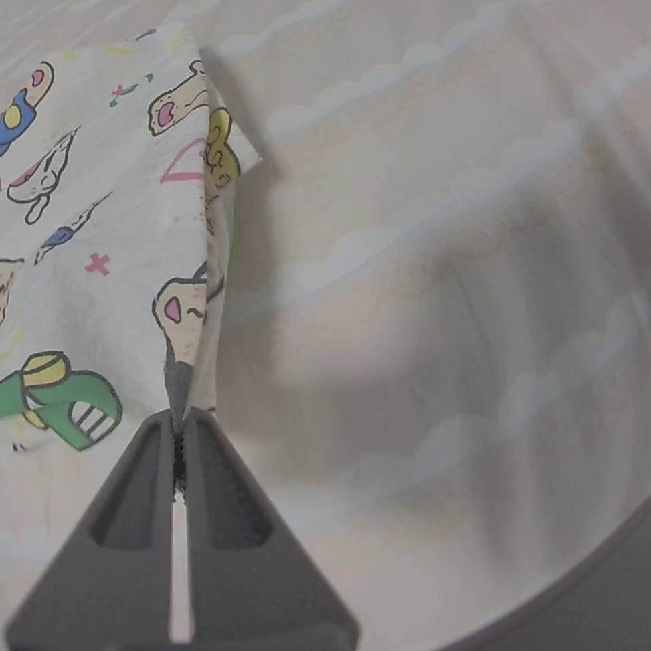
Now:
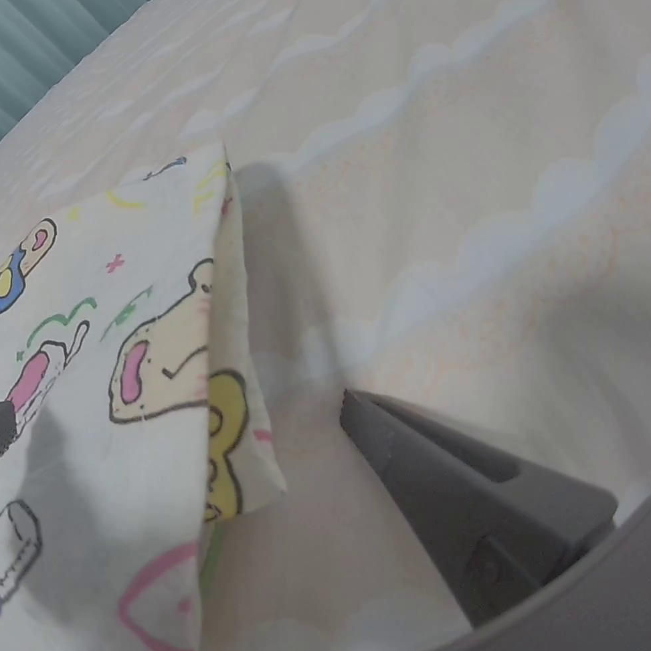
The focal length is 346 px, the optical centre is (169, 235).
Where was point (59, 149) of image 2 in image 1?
[18, 40]
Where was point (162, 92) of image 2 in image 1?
out of view
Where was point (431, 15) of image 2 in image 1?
out of view
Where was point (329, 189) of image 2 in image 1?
[282, 50]
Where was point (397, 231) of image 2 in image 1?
[323, 69]
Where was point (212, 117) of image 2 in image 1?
[189, 9]
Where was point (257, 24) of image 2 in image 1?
out of view
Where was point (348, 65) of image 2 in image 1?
out of view
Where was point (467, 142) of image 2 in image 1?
[365, 31]
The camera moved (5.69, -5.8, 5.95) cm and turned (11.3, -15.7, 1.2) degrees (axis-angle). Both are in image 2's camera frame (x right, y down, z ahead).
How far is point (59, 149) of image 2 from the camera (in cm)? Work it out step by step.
Match in image 1: (18, 40)
Lens distortion: too large to triangulate
Estimated depth ≈ 42.1 cm
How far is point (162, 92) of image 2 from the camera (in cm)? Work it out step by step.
Match in image 1: out of view, so can't triangulate
Estimated depth ≈ 29.0 cm
